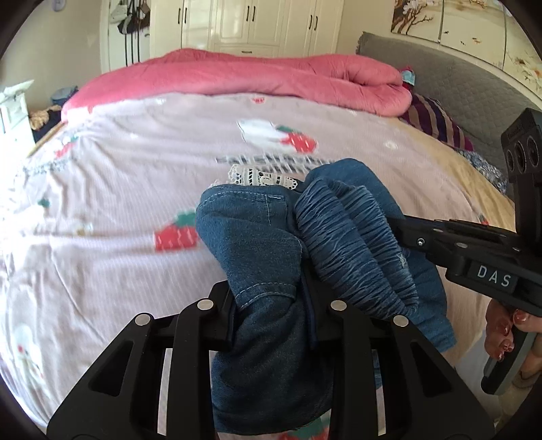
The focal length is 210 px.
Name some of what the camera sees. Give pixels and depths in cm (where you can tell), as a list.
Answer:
- rolled pink duvet (254,78): 55.3 cm
- pale pink strawberry-print sheet (119,176): 26.4 cm
- folded blue denim pants (257,244): 10.2 cm
- grey headboard (467,88)
- gathered elastic waistband (352,244): 10.4 cm

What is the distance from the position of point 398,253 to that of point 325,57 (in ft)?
3.687

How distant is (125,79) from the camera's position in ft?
1.660

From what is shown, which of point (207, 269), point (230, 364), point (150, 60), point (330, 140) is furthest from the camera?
point (150, 60)

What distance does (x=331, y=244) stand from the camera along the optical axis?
0.354ft

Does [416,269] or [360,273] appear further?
[416,269]

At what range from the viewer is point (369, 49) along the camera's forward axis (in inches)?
52.17

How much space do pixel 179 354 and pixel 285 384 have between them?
0.042m

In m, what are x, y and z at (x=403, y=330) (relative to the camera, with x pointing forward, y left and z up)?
(0.056, -0.048, -0.041)

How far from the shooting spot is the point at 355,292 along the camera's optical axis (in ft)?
0.302

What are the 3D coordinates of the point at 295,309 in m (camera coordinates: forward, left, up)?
(0.083, -0.010, -0.040)

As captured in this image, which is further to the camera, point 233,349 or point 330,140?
point 330,140

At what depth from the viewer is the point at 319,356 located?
0.232ft

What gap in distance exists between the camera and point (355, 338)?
56 mm

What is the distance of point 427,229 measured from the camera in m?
0.101

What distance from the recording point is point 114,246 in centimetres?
18.6

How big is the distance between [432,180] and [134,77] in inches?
37.82

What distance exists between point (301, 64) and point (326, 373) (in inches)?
46.47
